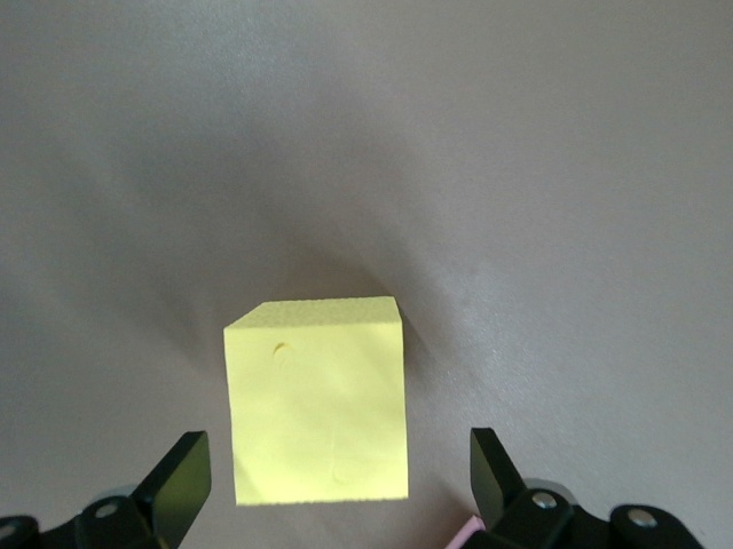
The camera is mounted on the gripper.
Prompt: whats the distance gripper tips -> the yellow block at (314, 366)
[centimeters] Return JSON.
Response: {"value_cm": 3.4}

